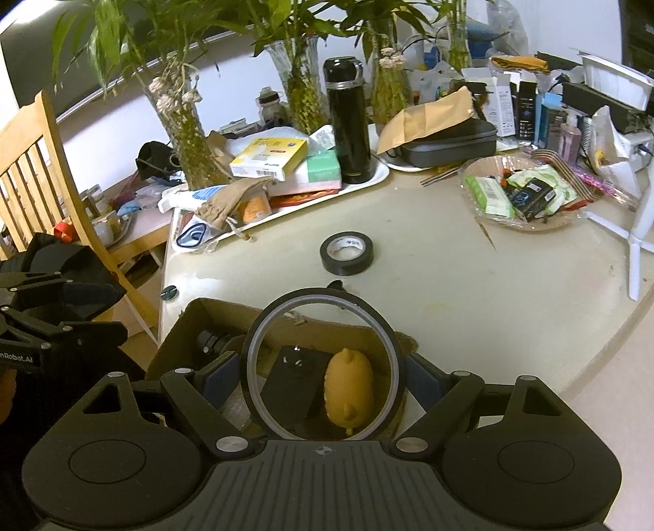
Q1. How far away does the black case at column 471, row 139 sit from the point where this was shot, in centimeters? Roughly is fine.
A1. 48 cm

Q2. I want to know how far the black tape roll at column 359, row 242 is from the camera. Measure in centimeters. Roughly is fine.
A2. 43 cm

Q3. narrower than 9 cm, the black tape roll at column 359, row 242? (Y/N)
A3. Y

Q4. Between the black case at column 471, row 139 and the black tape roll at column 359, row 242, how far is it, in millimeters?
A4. 319 mm

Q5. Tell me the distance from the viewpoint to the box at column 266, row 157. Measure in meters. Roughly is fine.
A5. 0.50 m

